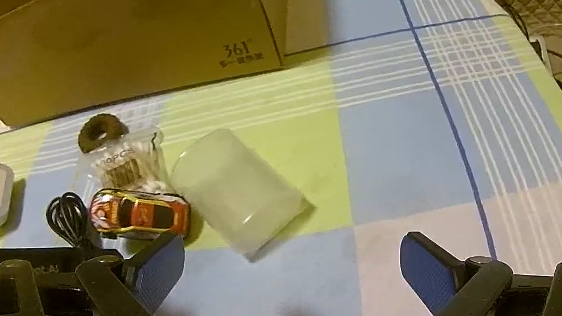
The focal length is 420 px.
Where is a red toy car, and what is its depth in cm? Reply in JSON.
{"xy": [141, 213], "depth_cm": 24.4}
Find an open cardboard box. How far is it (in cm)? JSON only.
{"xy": [124, 24], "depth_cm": 30.8}
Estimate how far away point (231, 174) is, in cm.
25.3
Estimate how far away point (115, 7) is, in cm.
29.5
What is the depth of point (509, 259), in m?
0.200
